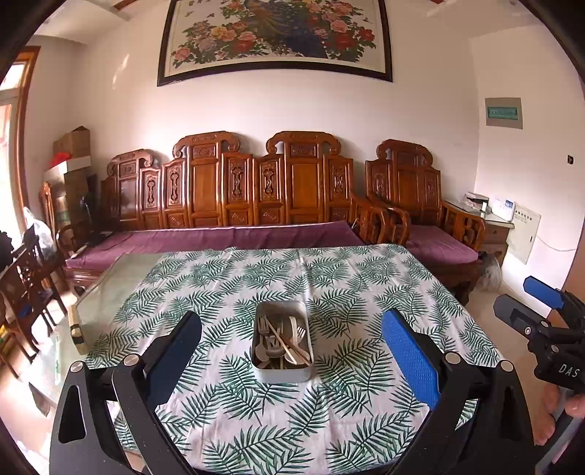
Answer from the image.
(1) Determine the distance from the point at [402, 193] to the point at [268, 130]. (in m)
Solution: Roughly 1.10 m.
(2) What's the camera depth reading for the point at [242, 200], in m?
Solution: The camera is 1.51 m from the point at [242, 200].
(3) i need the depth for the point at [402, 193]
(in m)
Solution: It's roughly 1.55 m from the lens.
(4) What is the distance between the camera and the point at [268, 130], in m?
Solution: Maybe 1.42 m.
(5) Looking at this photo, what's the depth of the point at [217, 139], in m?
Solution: The depth is 1.39 m.
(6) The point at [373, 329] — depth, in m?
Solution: It's 0.53 m away.
